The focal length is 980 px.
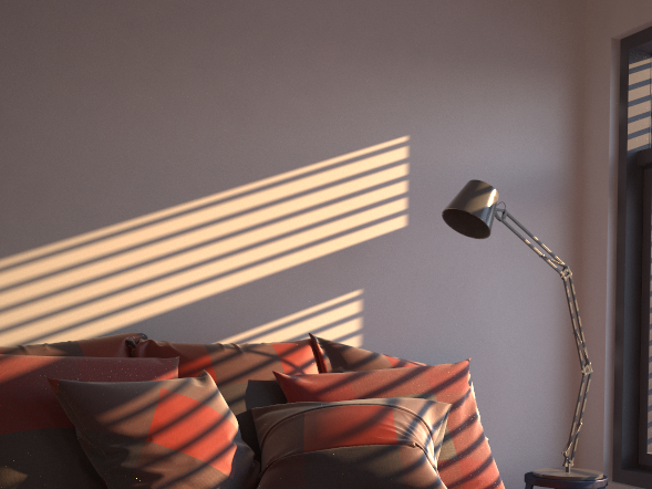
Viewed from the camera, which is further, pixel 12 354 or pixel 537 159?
pixel 537 159

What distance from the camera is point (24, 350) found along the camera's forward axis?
328 cm

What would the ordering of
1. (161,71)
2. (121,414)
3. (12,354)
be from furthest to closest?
1. (161,71)
2. (12,354)
3. (121,414)

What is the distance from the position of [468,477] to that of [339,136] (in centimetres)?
153

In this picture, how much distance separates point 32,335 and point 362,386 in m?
1.17

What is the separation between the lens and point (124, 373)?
3.15 metres

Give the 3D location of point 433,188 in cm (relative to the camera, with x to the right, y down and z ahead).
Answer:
(45, -23, 414)

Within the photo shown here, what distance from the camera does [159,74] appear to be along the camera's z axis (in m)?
3.77

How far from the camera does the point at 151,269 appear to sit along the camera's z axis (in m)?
3.69

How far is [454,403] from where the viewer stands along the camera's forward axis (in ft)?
11.0

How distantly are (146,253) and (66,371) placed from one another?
758 mm

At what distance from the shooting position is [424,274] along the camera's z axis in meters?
4.09

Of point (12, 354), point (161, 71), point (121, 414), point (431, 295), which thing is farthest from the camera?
point (431, 295)

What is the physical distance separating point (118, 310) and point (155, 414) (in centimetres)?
84

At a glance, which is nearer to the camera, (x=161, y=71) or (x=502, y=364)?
(x=161, y=71)

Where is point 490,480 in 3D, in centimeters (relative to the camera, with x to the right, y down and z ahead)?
(55, 79, 318)

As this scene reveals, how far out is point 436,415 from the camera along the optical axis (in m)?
3.19

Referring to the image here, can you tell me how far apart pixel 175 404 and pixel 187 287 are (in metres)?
0.84

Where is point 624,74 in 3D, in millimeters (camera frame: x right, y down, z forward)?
(1300, -740, 4265)

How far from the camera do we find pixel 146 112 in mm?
3740

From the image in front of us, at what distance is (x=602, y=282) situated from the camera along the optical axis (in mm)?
4218

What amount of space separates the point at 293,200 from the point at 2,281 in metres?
1.11
